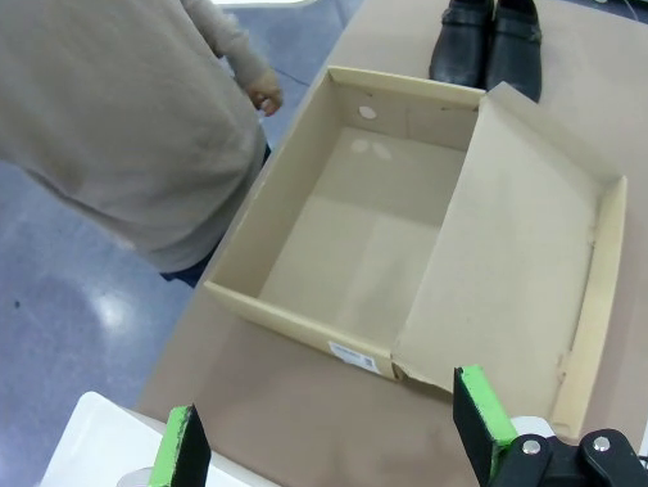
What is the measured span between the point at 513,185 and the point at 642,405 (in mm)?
298

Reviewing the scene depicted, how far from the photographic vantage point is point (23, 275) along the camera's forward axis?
6.774 feet

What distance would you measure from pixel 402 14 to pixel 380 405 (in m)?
0.672

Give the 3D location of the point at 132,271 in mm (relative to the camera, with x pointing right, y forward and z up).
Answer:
(-818, 1885, -121)

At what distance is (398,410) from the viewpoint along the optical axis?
0.493 metres

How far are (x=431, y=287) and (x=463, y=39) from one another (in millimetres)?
418

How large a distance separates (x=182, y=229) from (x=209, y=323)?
182mm

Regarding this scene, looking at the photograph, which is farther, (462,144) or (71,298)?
(71,298)

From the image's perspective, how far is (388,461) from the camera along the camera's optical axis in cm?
46.9

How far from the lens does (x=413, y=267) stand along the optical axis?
0.564 metres

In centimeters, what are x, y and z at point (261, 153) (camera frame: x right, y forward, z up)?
(-11.0, 80.6, 15.8)

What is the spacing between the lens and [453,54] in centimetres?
64.1

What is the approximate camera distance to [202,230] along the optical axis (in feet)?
2.423

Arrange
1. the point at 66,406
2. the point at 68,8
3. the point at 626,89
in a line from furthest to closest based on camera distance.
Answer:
the point at 66,406, the point at 626,89, the point at 68,8

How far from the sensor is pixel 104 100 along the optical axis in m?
0.498

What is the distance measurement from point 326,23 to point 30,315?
2.053 meters

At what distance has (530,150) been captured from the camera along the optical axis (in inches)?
20.11

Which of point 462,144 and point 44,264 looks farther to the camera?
point 44,264

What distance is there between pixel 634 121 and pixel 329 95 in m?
0.468

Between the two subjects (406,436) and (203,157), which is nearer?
(406,436)

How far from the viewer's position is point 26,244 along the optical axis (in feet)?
7.075

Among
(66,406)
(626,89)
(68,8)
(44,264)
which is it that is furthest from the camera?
(44,264)

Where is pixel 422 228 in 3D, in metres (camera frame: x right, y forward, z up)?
(0.126, 0.586, 0.020)
